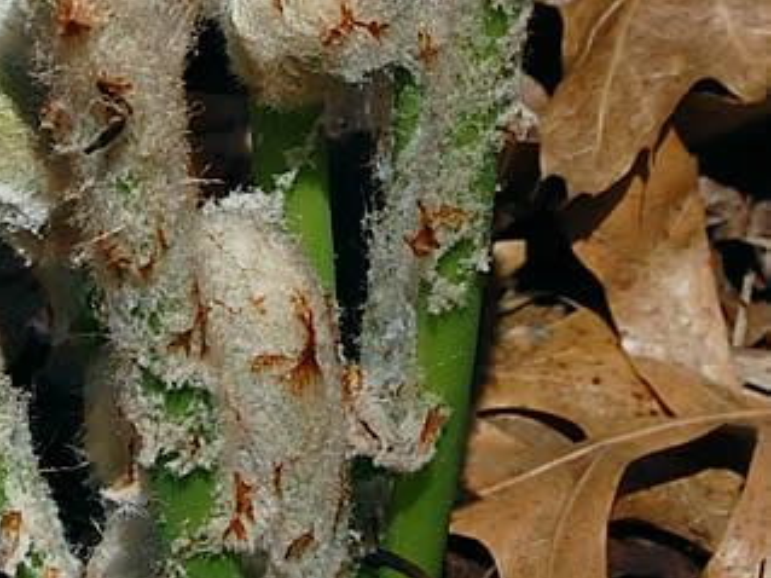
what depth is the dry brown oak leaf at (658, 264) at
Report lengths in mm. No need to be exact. 516 mm
